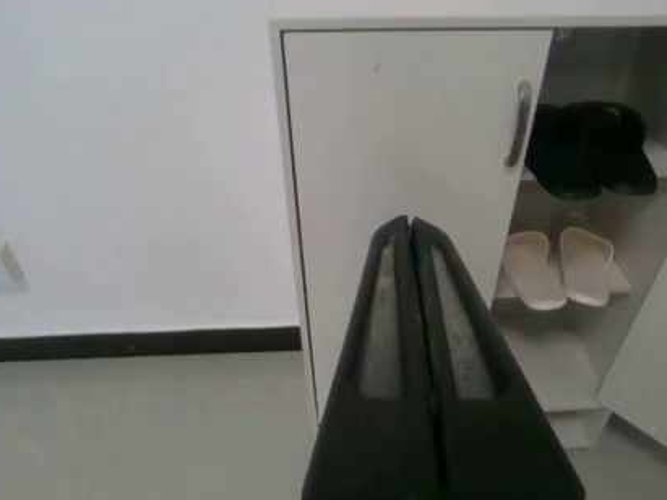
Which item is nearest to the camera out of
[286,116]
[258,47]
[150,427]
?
[286,116]

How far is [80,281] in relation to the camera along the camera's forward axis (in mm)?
1049

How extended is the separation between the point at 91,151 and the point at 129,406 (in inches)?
20.46

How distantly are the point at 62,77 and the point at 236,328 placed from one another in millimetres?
564

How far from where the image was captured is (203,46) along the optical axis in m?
0.768

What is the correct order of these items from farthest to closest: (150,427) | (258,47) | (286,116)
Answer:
(150,427)
(258,47)
(286,116)

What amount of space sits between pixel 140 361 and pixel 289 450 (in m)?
0.394

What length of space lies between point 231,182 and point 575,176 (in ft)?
1.771

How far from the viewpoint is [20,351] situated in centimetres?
116.5

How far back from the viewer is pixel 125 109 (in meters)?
0.827

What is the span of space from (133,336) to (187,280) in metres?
0.205

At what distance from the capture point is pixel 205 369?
114.7 centimetres

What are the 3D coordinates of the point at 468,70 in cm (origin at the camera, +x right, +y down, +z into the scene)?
(12.7, -16.9, 49.9)

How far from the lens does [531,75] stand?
1.652ft

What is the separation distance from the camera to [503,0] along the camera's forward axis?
0.496 metres

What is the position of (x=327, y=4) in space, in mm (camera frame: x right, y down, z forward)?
(-6, -223, 488)

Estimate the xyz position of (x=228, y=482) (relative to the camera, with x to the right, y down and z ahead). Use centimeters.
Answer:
(-19.0, 42.1, 97.3)

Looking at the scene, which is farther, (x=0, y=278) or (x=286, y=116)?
(x=0, y=278)

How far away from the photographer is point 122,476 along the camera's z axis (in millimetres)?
992

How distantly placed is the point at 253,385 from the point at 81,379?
1.187ft

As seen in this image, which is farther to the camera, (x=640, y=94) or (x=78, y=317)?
(x=78, y=317)

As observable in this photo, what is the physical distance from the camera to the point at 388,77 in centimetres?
49.8

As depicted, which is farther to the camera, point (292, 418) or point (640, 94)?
point (292, 418)
